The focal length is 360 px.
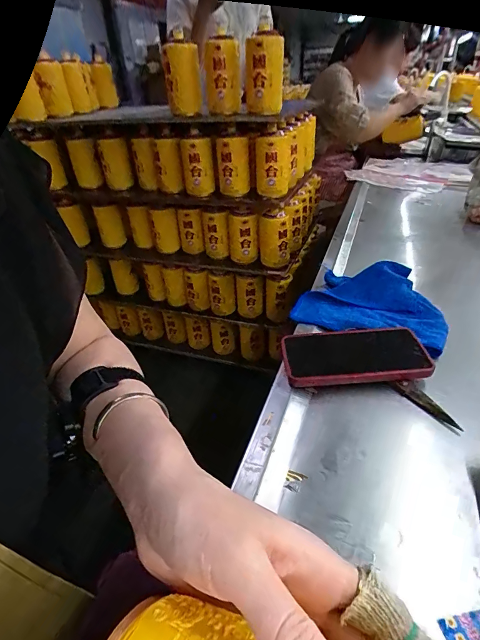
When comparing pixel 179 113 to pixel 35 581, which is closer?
pixel 35 581

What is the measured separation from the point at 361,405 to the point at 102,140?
1.07 metres

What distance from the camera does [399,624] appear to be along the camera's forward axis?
164 mm

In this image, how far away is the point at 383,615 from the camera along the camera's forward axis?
0.16 meters

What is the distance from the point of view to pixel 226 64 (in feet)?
2.74

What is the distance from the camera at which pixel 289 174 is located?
3.149 feet

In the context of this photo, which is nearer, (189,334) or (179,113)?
(179,113)

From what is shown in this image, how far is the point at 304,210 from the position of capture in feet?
3.95

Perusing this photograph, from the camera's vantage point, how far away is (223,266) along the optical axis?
113.0 cm

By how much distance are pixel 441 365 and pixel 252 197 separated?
1.08m

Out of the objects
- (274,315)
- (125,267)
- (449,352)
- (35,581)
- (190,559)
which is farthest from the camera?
(449,352)

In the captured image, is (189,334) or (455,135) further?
(455,135)

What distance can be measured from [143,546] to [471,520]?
2.308 ft

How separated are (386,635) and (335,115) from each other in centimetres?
151.8

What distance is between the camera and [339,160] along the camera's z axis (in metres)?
1.46

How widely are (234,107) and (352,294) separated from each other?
2.010 ft

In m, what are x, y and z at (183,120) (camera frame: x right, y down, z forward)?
(-0.144, -0.508, 0.920)

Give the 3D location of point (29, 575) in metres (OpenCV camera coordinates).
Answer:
(-0.130, 0.158, 0.222)

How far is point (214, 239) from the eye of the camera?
1.11m

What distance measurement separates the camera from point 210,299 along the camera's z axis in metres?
1.22

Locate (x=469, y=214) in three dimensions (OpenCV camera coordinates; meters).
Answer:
(0.574, -0.263, 0.900)

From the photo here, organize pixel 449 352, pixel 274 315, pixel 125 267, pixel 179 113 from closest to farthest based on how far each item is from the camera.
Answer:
pixel 179 113 < pixel 274 315 < pixel 125 267 < pixel 449 352

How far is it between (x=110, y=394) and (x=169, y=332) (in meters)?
1.17
